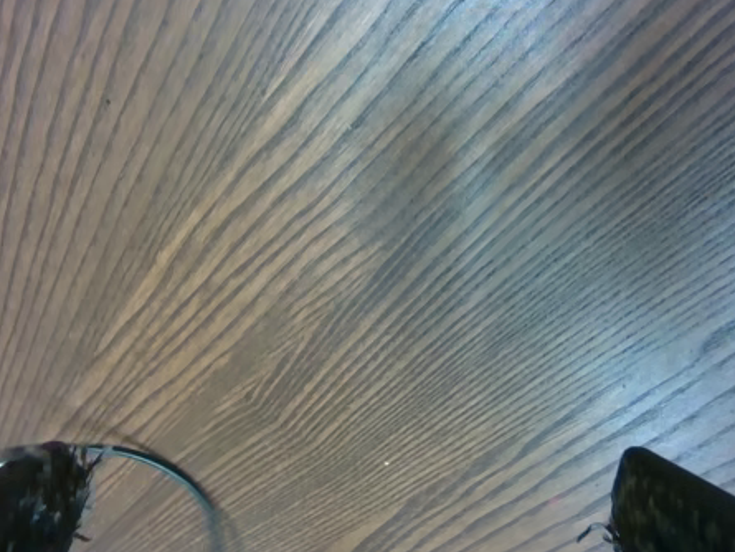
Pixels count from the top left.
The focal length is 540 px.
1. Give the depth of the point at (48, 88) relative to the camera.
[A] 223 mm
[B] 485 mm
A
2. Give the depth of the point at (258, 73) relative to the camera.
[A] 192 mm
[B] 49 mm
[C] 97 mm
A
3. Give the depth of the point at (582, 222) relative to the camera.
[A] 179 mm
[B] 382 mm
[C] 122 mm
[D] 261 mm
A
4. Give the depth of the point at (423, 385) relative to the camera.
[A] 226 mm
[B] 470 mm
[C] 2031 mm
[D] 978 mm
A
